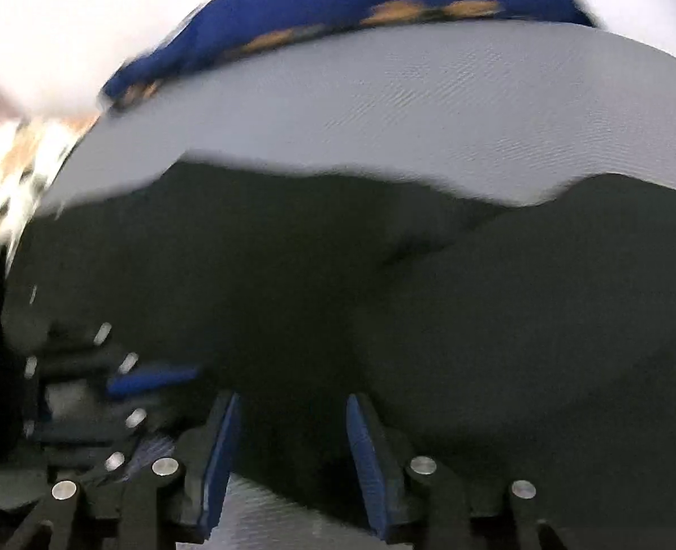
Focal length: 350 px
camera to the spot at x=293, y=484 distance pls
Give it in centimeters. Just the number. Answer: 13.2
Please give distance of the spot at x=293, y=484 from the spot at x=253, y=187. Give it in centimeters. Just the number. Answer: 18.8
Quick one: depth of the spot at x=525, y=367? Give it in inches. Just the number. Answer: 5.2
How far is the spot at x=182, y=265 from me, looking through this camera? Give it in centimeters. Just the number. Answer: 21.8
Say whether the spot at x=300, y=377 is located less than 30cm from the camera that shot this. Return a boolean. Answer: True
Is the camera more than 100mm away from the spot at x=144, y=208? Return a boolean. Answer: True
